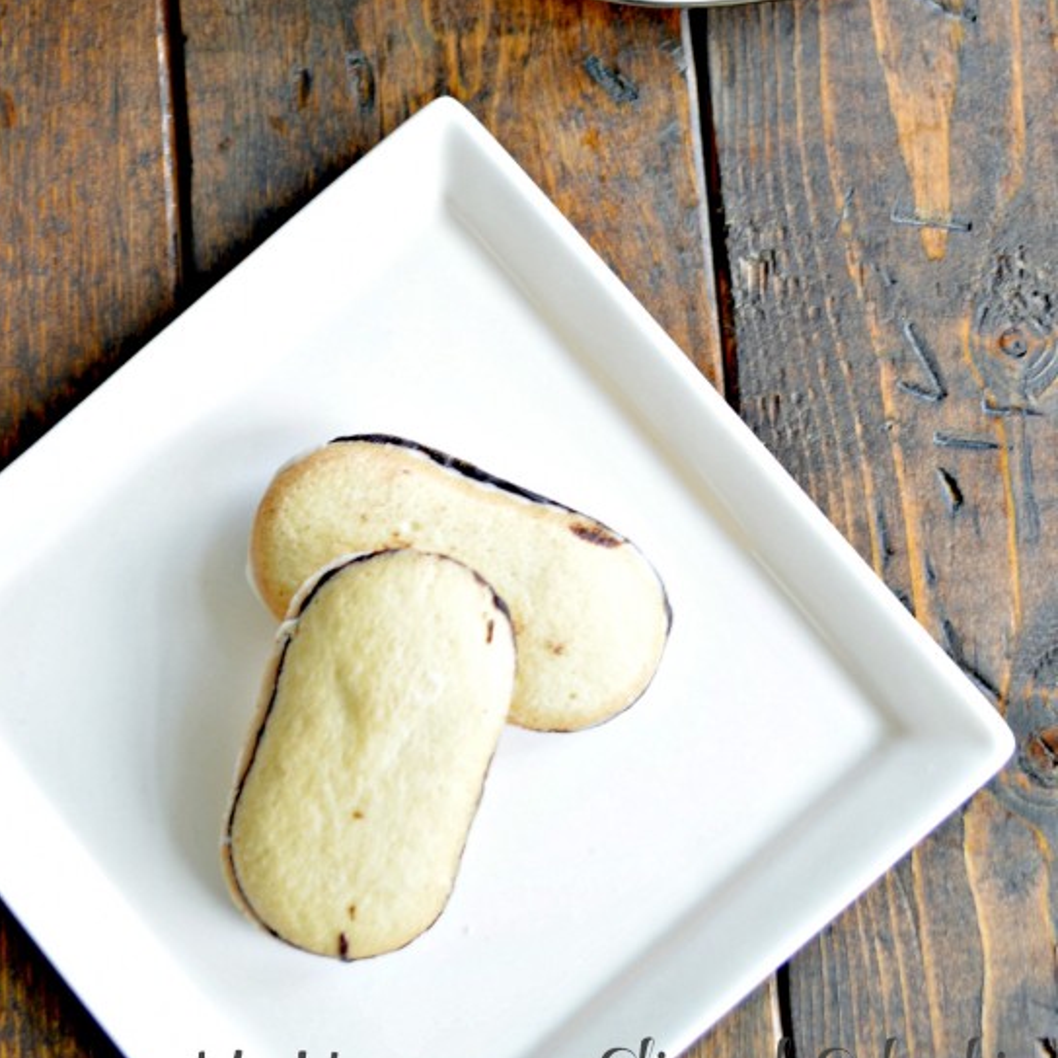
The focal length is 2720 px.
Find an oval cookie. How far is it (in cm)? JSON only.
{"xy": [491, 536], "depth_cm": 37.8}
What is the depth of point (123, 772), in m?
0.383
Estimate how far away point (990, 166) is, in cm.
40.6
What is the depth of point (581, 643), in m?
0.375
